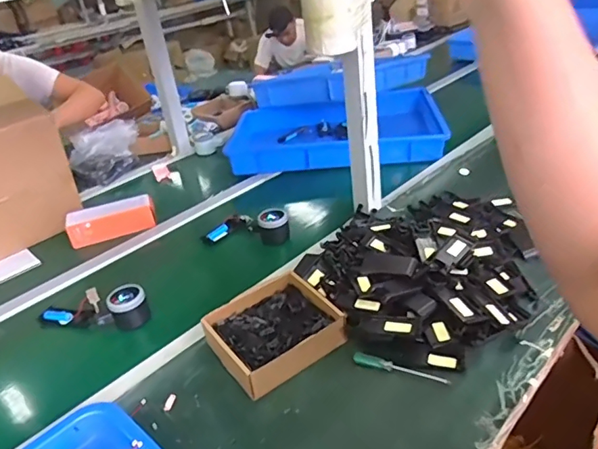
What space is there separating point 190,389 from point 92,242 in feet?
1.693

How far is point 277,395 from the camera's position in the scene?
65.4cm

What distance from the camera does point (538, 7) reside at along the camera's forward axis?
1.148ft

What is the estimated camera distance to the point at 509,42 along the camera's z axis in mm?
367

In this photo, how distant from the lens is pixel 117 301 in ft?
2.613

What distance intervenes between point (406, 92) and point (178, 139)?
2.203 ft

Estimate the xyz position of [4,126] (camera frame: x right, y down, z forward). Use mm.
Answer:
(-585, -194, 991)

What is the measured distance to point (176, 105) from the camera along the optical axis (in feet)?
4.632

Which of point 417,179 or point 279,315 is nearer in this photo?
point 279,315

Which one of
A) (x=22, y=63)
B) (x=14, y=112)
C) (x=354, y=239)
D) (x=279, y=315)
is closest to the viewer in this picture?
(x=279, y=315)

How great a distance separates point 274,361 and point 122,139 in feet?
3.132

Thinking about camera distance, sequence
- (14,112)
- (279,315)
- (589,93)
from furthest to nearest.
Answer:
1. (14,112)
2. (279,315)
3. (589,93)

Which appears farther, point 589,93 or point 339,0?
point 339,0

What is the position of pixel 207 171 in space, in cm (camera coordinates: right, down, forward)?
(-26.8, -15.5, 145.9)

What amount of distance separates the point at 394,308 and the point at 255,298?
0.210 meters

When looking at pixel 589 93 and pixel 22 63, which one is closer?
pixel 589 93

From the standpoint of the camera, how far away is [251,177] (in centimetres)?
122.0

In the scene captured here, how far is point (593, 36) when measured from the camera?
1.742m

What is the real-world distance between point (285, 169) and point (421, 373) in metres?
0.697

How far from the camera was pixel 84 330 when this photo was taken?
0.853m

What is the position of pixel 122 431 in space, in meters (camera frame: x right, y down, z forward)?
(-0.212, 0.248, 0.599)

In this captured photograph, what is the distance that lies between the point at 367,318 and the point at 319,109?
85.3 centimetres

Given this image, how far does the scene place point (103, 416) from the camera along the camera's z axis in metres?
0.618
